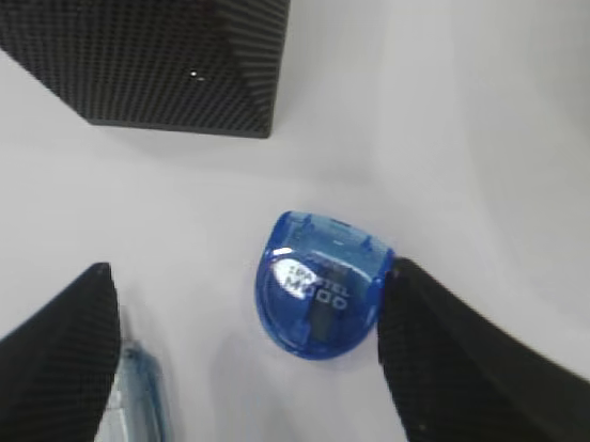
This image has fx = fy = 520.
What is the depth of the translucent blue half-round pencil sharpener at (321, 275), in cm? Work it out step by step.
Physical span ≈ 4.1 cm
Edge pixels: (300, 357), (337, 220)
Apparent span = √((337 − 300)² + (357 − 220)²) = 142 px
Distance from the camera = focal length × physical span ÷ apparent span = 520 × 4.1 ÷ 142 = 15.0 cm
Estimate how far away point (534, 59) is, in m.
0.176
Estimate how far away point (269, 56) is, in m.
0.173
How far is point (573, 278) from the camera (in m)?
0.152
